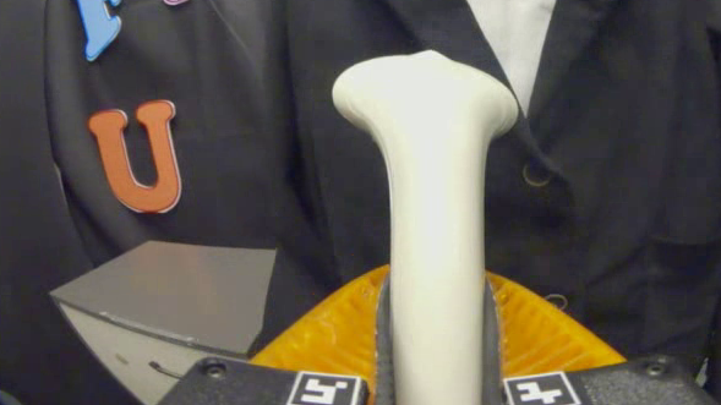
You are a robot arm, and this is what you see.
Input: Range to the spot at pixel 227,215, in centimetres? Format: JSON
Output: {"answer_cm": 89.8}
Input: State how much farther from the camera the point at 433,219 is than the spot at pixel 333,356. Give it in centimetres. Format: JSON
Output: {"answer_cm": 2.8}
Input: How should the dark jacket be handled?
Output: Gently, without creasing or snagging it.
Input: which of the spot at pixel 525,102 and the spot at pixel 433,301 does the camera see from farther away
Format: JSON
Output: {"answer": "spot at pixel 525,102"}
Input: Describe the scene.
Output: A smooth, cream-white object with a flared top is between the gripper's orange fingers, in front of a dark jacket with buttons. To the left, colourful letters, including an orange U, are on a dark surface. Below them is a grey and white box-like object with a dark handle.
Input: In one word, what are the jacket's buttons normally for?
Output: Fastening
